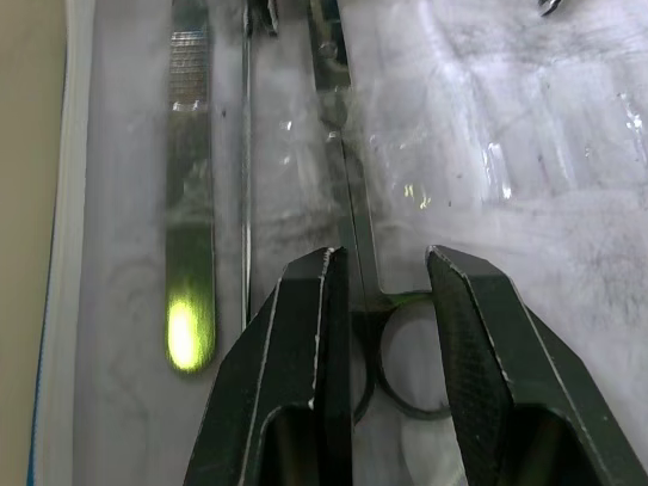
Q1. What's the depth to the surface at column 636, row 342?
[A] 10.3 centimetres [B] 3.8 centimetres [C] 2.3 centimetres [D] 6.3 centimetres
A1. [A] 10.3 centimetres

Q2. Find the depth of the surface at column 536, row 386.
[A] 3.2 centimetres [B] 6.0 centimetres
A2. [B] 6.0 centimetres

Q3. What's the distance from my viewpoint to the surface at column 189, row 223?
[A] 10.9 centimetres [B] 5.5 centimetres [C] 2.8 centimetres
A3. [A] 10.9 centimetres

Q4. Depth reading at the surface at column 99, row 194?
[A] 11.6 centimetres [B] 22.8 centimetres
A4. [A] 11.6 centimetres

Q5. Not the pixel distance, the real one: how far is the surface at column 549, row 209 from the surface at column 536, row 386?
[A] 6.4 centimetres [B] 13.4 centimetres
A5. [A] 6.4 centimetres

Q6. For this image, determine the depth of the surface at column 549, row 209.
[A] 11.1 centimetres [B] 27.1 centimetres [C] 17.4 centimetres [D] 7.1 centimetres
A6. [A] 11.1 centimetres

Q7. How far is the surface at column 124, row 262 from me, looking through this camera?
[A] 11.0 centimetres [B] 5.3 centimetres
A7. [A] 11.0 centimetres

